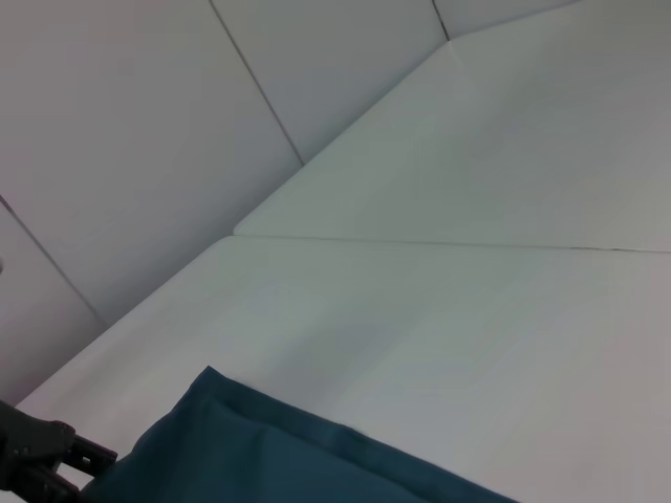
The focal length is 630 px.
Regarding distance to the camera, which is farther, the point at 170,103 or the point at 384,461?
the point at 170,103

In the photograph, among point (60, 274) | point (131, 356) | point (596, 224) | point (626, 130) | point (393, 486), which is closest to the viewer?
point (393, 486)

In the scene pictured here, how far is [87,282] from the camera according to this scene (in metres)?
0.89

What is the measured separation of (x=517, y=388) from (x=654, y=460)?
0.10 meters

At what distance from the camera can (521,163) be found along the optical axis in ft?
2.14

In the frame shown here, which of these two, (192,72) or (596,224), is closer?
(596,224)

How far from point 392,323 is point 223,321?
0.779 feet

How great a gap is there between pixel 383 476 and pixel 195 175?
0.66m

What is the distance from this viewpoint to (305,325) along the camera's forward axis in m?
0.60

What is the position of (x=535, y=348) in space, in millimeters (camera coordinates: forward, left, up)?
(424, -129, -63)

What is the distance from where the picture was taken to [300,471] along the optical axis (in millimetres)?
432

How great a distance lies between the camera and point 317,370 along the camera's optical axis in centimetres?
52.7

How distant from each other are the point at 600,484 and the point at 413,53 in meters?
0.96

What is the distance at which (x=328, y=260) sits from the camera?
68.9cm

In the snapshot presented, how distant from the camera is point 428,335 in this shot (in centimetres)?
49.2

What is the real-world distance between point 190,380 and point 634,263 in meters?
0.41

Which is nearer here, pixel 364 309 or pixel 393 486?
pixel 393 486

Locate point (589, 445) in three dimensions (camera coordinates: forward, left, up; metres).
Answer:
(0.344, -0.133, -0.103)

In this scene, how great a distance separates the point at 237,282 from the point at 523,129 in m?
0.38

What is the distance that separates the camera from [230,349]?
0.63 metres

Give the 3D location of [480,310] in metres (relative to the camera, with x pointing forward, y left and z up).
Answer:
(0.486, -0.106, -0.043)

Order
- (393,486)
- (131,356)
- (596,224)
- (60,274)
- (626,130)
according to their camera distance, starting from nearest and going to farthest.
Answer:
1. (393,486)
2. (596,224)
3. (626,130)
4. (131,356)
5. (60,274)

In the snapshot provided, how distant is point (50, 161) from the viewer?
83.6 cm
